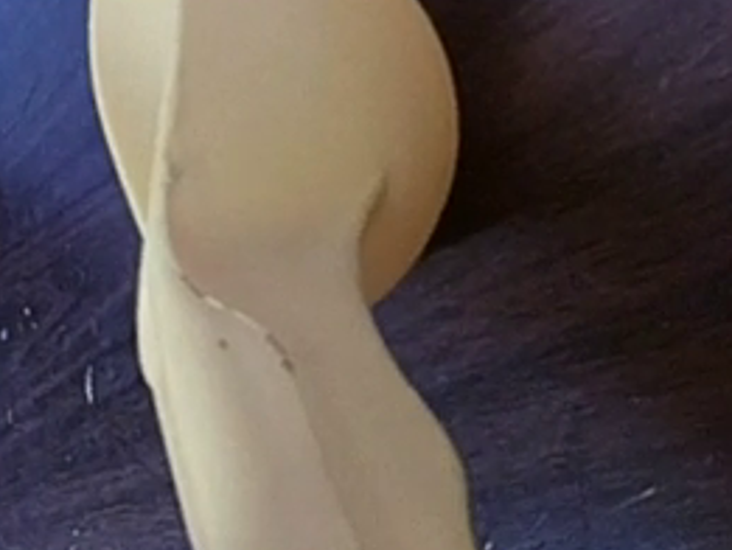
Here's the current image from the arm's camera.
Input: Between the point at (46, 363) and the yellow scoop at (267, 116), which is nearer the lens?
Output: yellow scoop at (267, 116)
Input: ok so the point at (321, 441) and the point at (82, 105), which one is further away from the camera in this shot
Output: point at (82, 105)
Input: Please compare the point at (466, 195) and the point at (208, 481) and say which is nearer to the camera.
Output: point at (208, 481)
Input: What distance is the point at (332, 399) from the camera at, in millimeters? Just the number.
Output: 82
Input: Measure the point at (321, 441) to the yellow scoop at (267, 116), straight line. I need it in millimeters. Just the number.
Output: 35
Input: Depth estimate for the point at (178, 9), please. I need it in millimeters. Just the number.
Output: 97
